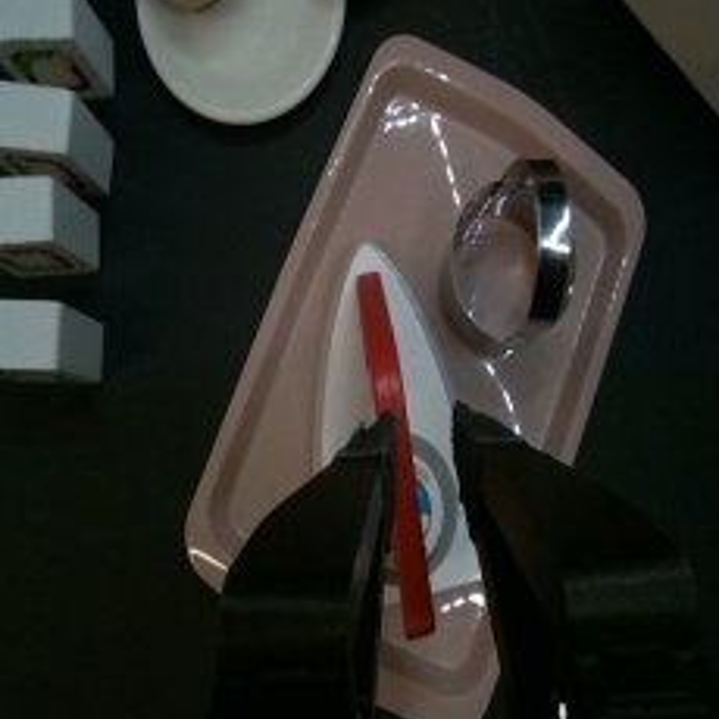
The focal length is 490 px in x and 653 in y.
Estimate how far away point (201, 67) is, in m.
0.24
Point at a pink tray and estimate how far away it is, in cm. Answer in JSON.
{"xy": [298, 367], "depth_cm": 23.0}
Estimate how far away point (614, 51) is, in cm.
26.7
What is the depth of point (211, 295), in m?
0.23
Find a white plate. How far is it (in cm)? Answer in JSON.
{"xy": [251, 54], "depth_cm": 24.3}
